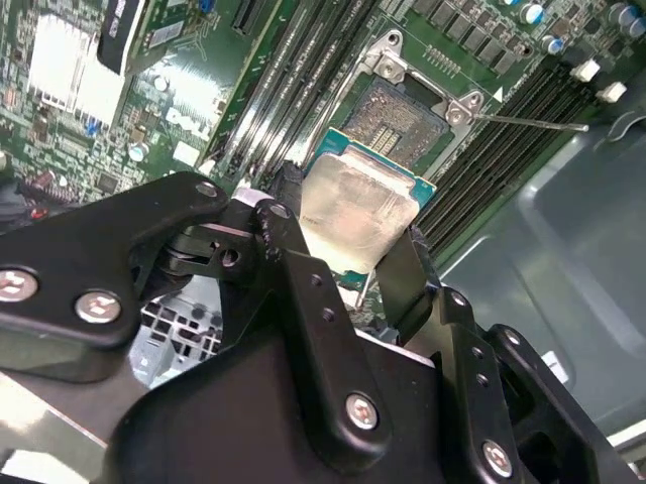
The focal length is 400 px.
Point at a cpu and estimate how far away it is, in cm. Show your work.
Position in the image: (355, 207)
Endpoints: (303, 181), (399, 236)
Span in the image = √((399 - 303)² + (236 - 181)²) = 111 px
True span ≈ 4.2 cm
Depth = focal length · true span / span in the image = 400 · 4.2 / 111 = 15.1 cm
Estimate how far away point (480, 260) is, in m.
0.254
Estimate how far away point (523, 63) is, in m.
0.206
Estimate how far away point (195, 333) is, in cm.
32.0
